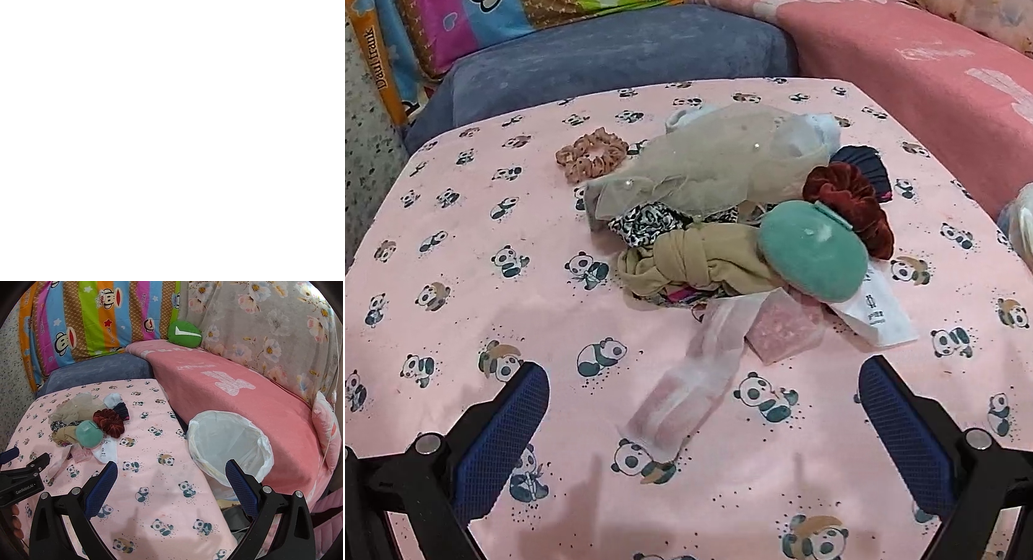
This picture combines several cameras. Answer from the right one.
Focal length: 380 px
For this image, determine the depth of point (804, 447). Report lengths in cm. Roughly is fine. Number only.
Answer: 19
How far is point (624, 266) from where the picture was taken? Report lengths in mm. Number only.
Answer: 236
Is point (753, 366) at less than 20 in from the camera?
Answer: yes
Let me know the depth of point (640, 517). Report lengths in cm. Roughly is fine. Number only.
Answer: 17
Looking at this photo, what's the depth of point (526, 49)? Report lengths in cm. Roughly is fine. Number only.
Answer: 67
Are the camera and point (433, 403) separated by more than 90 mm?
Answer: yes
